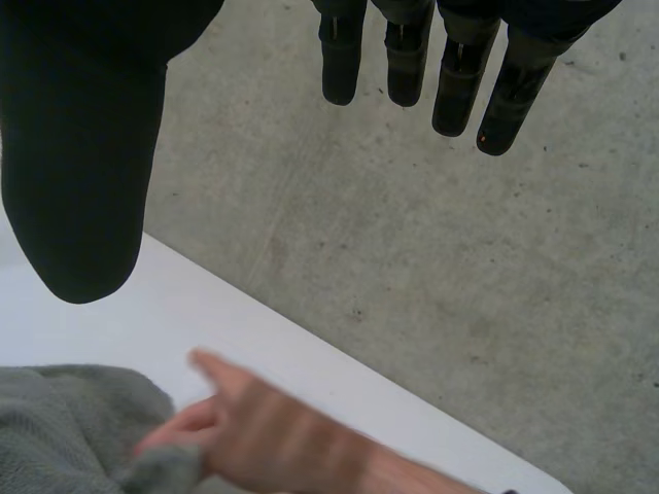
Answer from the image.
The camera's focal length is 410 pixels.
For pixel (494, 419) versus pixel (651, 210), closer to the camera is pixel (651, 210).
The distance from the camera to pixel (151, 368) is 48.3 cm.
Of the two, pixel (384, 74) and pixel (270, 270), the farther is pixel (270, 270).
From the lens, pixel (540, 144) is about 59.6 cm away.
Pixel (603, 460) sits 62.1 cm from the camera.
